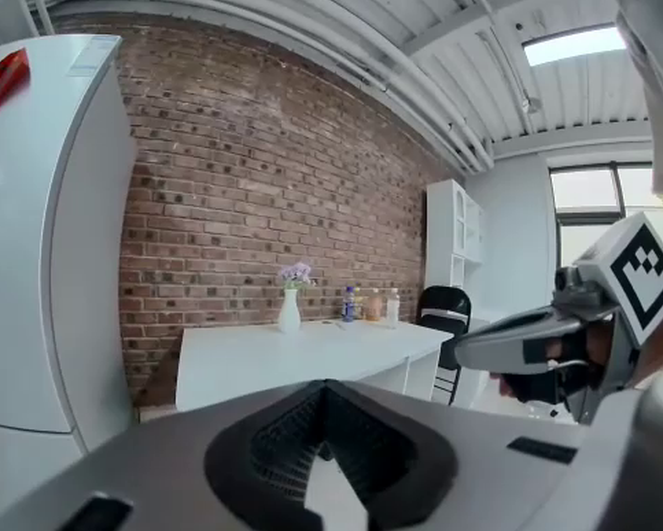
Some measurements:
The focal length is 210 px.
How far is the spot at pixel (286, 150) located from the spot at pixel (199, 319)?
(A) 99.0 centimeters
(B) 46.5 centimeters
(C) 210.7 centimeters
(A) 99.0 centimeters
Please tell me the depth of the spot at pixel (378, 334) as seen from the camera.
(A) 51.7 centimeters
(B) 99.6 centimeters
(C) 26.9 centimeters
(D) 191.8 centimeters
(B) 99.6 centimeters
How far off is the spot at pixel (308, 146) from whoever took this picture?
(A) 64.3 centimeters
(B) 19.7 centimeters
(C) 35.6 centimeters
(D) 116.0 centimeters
(D) 116.0 centimeters
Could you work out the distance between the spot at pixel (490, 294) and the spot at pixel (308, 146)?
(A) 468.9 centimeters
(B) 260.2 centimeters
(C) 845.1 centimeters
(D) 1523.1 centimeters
(B) 260.2 centimeters
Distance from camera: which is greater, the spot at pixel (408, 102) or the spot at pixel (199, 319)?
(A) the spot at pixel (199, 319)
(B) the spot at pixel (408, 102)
(B) the spot at pixel (408, 102)
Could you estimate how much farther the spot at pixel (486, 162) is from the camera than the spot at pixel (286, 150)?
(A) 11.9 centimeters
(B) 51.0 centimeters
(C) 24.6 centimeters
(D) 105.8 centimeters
(D) 105.8 centimeters
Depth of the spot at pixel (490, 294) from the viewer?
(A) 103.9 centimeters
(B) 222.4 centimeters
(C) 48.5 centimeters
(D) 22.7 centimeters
(B) 222.4 centimeters
